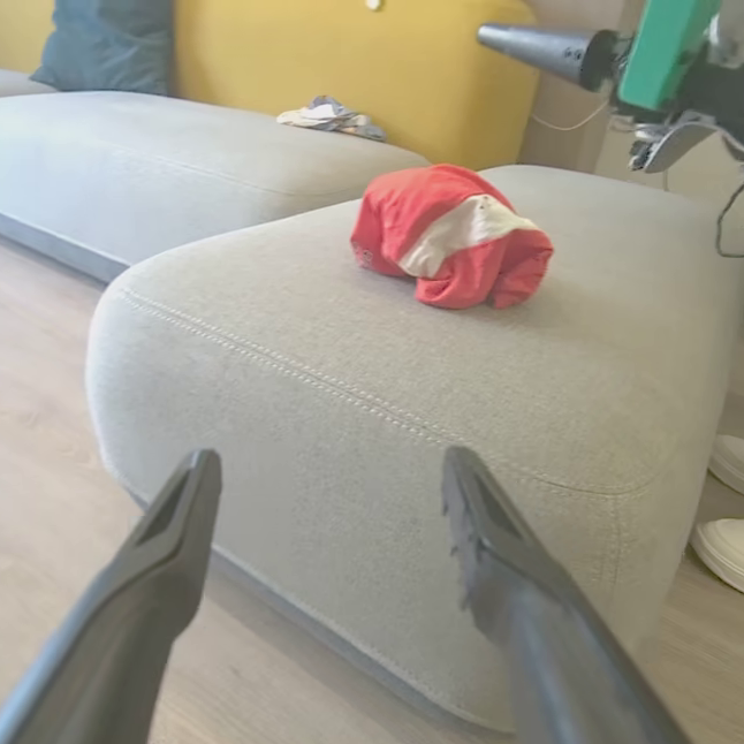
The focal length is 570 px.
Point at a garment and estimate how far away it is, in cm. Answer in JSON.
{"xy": [440, 232], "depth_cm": 45.2}
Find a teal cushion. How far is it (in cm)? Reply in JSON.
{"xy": [107, 47], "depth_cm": 154.2}
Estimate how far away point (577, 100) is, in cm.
132.9
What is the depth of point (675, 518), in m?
0.402
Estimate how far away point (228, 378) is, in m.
0.468
